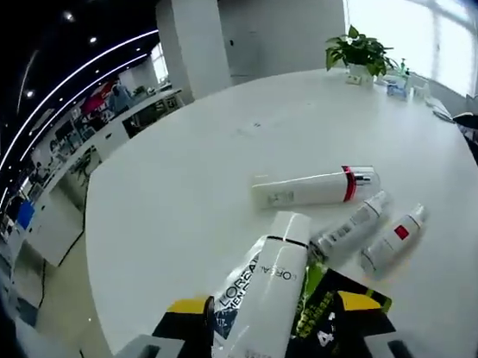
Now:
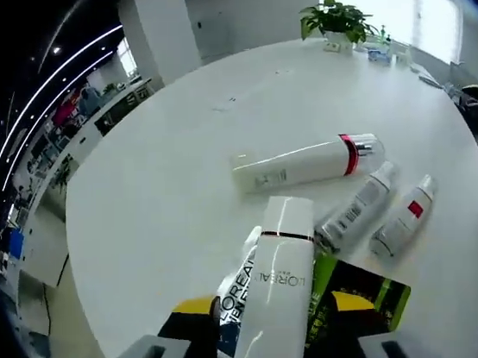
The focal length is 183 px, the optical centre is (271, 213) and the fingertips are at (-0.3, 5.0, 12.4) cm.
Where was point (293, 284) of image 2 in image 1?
[287, 278]
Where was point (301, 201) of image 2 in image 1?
[302, 217]
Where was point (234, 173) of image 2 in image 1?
[252, 190]
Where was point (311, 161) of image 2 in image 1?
[315, 187]
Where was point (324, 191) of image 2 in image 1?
[324, 212]
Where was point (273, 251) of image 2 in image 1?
[277, 251]
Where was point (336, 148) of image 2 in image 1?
[337, 178]
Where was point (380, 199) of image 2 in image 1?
[370, 222]
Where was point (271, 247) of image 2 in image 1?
[275, 248]
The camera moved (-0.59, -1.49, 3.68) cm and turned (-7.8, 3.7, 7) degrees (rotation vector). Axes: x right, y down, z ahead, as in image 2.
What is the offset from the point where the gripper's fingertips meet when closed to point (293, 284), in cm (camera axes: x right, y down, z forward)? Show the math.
Match in image 1: (287, 278)
Lens distortion: small
With the camera's turn undone = (287, 278) rotated by (7.8, -3.7, -7) degrees = (281, 249)
Shift in y = 249 − 284 = -35 px
Pixels from centre = 249 − 213 = 36 px
Depth = (focal length × move down − pixels from centre × move ahead) / shift = (183 × (-1.49) − 36 × 3.68) / (-35) = (-272.67 − 132.48) / (-35) = -405.15 / (-35) = 11.6 cm
Right of the camera ≈ 1.5 cm
Down from the camera ≈ 4.8 cm
Offset = (right, down, depth) − fingertips = (1.5, 4.8, 11.6) − (-0.3, 5.0, 12.4) = (1.8, -0.2, -0.8) cm
Between the fingers? yes
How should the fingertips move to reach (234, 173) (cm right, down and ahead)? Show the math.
Match in image 1: (252, 190)
Lens distortion: small
With the camera's turn undone = (252, 190) rotated by (7.8, -3.7, -7) degrees = (235, 167)
Shift in y = 167 − 173 = -6 px, too small to triangulate
Depth by eye ≈ 17.5 cm
Right of the camera ≈ -3.7 cm
Down from the camera ≈ -3.9 cm
Offset = (right, down, depth) − fingertips = (-3.7, -3.9, 17.5) − (-0.3, 5.0, 12.4) = (-3.4, -8.9, 5.1) cm
Between the fingers? no
